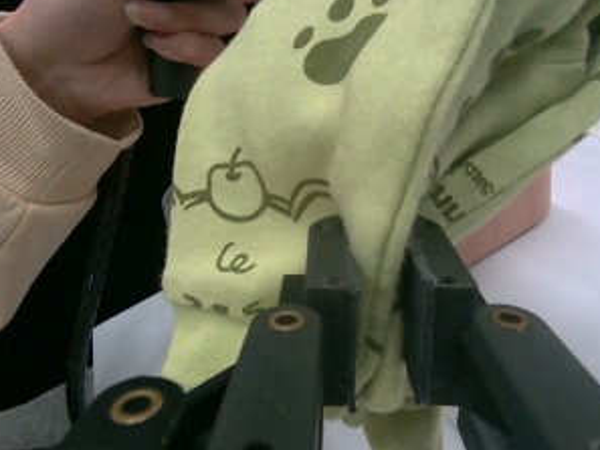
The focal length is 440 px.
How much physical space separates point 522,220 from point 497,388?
26.9 cm

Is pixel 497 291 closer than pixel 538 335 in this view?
No

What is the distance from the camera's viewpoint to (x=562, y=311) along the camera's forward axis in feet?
0.802

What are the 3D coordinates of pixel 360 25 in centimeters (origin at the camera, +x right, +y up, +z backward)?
(1.3, 4.2, -9.0)

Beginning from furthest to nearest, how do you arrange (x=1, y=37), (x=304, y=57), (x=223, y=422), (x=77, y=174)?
(x=77, y=174) > (x=1, y=37) > (x=304, y=57) > (x=223, y=422)

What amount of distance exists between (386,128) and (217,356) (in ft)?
0.291

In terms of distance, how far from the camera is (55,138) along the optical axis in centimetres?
23.3

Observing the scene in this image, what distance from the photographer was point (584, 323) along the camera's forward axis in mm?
233

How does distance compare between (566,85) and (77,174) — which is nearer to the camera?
(566,85)

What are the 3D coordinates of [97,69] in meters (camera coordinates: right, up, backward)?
(-0.102, 0.079, -0.230)

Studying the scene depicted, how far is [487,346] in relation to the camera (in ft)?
0.206

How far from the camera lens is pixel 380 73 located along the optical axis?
0.260 feet

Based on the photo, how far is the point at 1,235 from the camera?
253 millimetres

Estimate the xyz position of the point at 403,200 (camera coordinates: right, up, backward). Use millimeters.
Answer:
(20, 5, -83)

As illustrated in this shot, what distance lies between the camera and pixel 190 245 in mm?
133

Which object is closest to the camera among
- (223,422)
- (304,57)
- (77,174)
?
(223,422)

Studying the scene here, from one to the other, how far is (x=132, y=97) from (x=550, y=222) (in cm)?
28.3

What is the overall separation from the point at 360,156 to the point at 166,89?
178 mm

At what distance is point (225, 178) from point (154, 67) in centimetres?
13.6

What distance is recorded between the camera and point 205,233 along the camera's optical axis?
131 millimetres

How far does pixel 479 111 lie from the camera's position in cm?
11.3

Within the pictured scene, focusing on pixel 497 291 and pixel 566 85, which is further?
pixel 497 291

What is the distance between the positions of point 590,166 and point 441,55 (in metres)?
0.328
